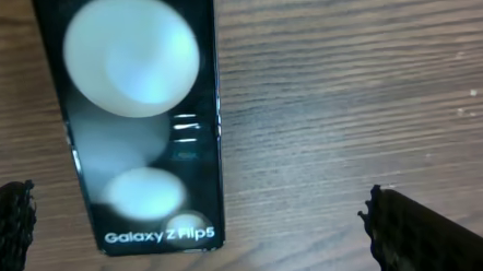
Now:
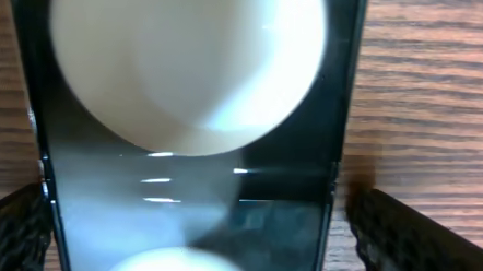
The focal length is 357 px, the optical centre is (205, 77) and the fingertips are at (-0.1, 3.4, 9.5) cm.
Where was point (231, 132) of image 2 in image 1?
[160, 103]
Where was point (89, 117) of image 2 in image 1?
[87, 101]
